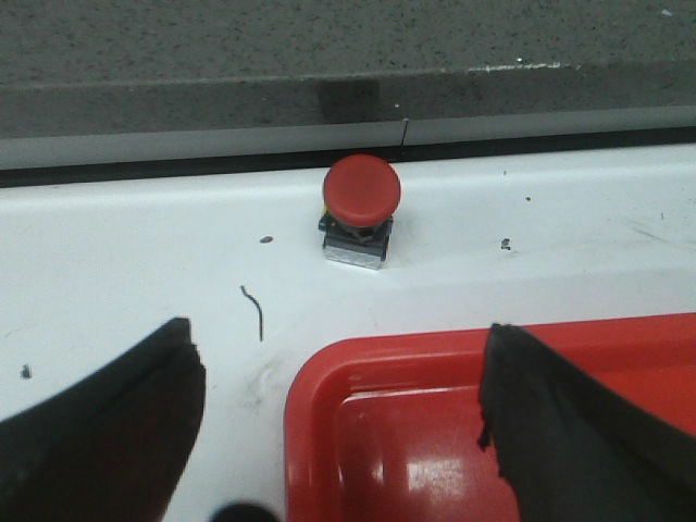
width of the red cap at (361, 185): 1.5 inches.
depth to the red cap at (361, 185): 10.2 inches.
